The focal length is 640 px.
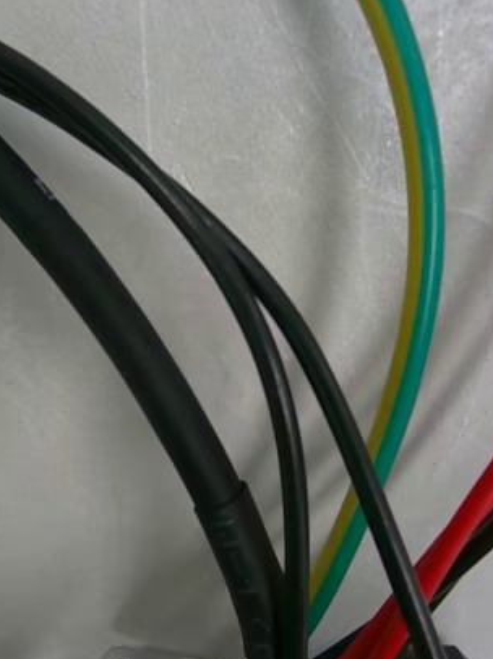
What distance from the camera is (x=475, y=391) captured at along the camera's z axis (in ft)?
0.307

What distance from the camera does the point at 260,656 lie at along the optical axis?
78 mm

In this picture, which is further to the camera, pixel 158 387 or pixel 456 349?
pixel 456 349

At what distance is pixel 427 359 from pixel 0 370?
59mm

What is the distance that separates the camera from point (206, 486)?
7.1cm

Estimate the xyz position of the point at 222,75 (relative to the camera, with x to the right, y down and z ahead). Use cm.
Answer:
(-0.3, -3.0, 7.8)

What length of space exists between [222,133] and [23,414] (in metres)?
0.045

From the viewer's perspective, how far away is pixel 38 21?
0.074 m

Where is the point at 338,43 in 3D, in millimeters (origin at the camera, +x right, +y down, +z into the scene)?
(11, -34, 80)

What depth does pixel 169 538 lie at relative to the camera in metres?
0.092

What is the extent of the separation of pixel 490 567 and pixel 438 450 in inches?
0.88

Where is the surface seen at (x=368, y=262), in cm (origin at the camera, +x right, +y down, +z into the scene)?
(1.6, -0.9, 8.6)

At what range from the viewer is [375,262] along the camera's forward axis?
0.284 ft

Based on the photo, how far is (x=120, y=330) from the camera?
0.216 ft

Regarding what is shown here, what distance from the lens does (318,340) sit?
8.9 cm

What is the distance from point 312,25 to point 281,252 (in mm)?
27

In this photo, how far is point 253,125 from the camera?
8.0cm

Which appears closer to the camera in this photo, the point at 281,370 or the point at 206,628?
the point at 281,370

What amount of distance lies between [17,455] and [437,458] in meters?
0.061

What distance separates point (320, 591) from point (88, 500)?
0.128ft
